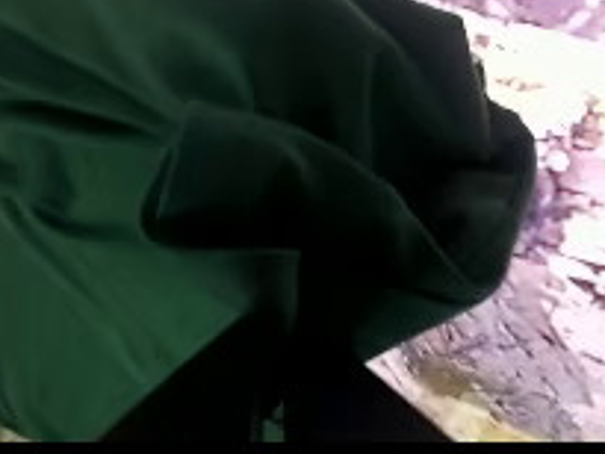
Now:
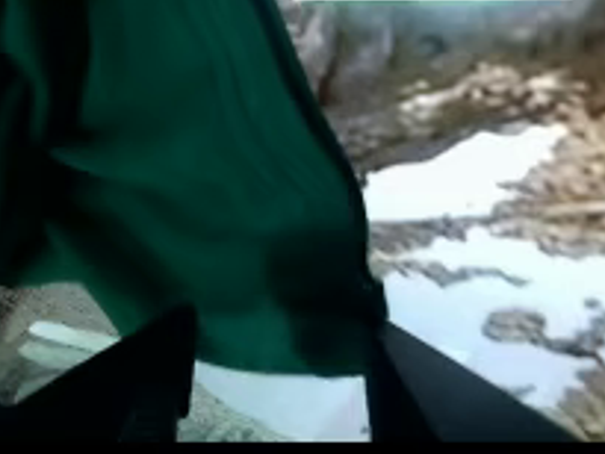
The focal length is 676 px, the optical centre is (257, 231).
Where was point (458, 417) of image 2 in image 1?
on the gripper
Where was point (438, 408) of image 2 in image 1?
on the gripper
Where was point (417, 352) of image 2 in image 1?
on the gripper
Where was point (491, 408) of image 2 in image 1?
on the gripper
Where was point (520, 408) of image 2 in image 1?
on the gripper
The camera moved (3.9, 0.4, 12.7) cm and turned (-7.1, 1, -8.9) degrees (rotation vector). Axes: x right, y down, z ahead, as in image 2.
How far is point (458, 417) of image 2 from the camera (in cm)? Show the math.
Match in image 1: it moves with the camera, so can't triangulate
Estimated depth ≈ 13.0 cm
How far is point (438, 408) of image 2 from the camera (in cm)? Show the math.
Match in image 1: it moves with the camera, so can't triangulate
Estimated depth ≈ 13.5 cm
